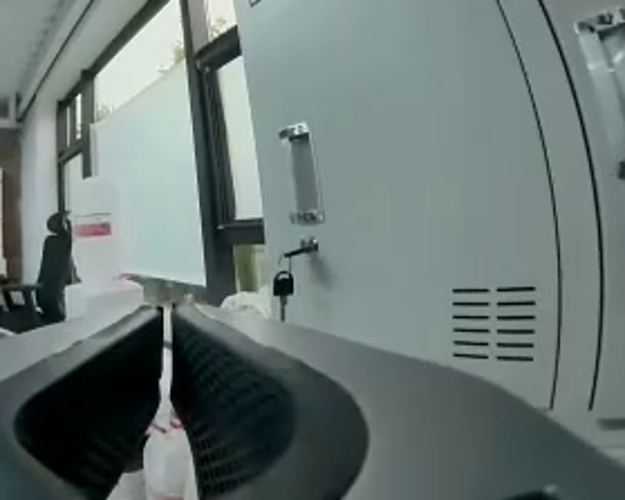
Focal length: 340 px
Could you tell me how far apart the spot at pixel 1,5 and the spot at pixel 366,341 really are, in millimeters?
3069 mm
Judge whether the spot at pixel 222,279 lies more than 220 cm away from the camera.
No
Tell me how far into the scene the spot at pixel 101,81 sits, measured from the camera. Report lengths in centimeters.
229.2 cm
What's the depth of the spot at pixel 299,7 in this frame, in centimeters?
33.1 cm
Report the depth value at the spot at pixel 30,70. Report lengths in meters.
2.367 m
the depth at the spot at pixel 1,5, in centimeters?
133.0 cm
